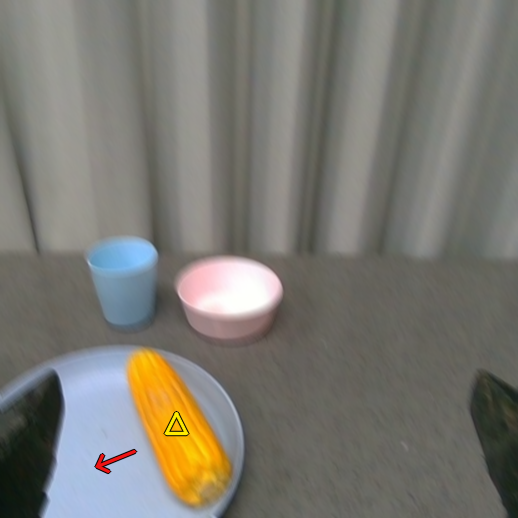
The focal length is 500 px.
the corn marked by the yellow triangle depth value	38.7 cm
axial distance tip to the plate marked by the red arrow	19.7 cm
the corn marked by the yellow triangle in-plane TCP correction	left: 4.0 cm, down: 22.6 cm
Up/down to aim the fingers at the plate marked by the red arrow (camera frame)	down
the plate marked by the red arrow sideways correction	left: 10.6 cm
